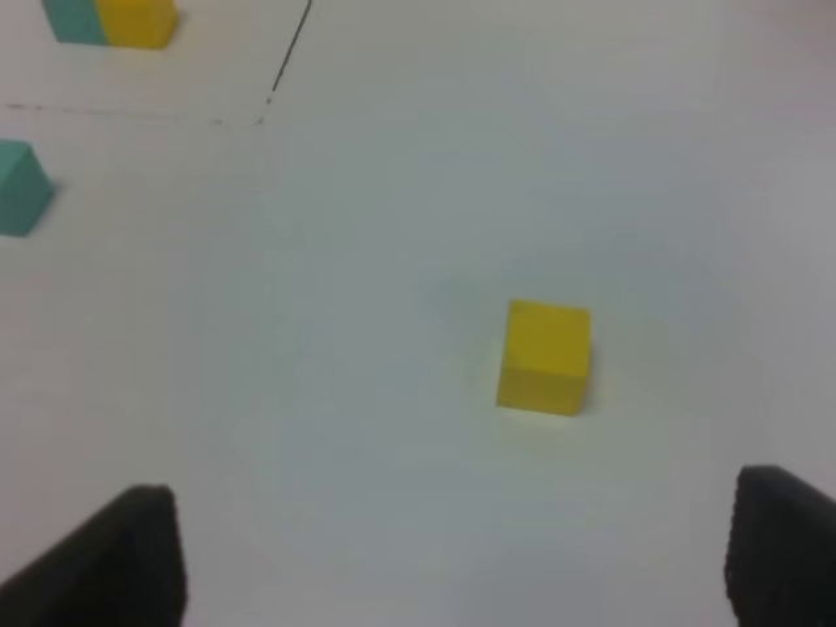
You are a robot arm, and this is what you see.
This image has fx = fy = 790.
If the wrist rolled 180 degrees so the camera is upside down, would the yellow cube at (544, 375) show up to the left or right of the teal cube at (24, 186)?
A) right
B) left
B
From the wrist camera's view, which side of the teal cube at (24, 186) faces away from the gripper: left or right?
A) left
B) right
A
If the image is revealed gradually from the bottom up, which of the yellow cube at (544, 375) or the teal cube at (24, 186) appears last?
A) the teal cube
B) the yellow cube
A
